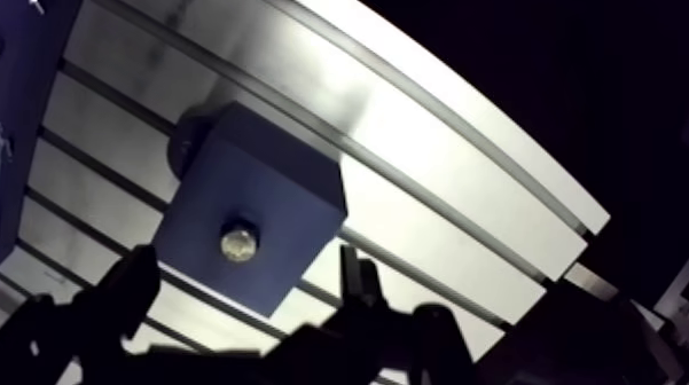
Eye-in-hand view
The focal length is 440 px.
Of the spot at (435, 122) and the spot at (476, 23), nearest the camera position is the spot at (435, 122).
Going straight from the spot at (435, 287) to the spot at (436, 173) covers 0.093m.
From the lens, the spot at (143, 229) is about 0.276m away.
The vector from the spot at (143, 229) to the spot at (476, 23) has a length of 1.001m.
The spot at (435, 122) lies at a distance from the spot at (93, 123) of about 0.214m.
